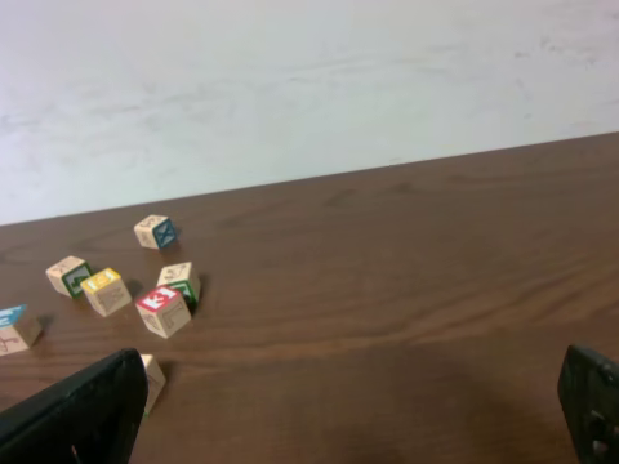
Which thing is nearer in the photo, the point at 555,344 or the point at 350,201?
the point at 555,344

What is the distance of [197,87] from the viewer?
1.784 ft

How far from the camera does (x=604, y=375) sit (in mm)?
76

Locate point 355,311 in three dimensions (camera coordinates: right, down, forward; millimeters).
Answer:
(40, 68, 357)

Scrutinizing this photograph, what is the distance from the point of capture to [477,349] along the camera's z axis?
297mm

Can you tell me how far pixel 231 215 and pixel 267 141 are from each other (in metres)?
0.116

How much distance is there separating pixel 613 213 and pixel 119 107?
600mm

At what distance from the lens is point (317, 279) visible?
0.407 meters

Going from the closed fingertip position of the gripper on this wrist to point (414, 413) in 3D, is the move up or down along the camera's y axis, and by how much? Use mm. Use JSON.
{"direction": "down", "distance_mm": 83}

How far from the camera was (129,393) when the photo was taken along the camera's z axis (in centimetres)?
9.2

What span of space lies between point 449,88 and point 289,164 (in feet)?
0.794

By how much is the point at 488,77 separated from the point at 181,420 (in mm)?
530

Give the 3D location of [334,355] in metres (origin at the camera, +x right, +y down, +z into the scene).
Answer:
(0.020, 0.094, 0.321)

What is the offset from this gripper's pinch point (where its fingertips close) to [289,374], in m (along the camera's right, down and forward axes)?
(-0.022, 0.071, 0.219)

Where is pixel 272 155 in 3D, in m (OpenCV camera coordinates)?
(-0.050, -0.107, 0.592)

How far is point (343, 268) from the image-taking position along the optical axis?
413 mm

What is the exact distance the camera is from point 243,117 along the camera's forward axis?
0.563 m

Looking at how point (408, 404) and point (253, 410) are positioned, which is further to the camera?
point (253, 410)

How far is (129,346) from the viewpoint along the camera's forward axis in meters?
0.375

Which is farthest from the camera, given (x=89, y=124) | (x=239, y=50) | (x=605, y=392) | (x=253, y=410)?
(x=89, y=124)

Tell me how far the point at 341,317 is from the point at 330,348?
3.5 cm

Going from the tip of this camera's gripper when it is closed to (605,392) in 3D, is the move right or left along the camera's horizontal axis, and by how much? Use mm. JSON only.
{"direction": "right", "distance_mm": 48}

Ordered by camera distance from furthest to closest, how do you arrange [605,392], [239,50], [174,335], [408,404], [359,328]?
[239,50] > [174,335] > [359,328] > [408,404] > [605,392]

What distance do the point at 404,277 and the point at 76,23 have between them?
0.481 metres

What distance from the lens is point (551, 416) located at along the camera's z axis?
244 millimetres

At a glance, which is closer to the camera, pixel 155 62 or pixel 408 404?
pixel 408 404

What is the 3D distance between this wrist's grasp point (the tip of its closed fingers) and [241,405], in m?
0.228
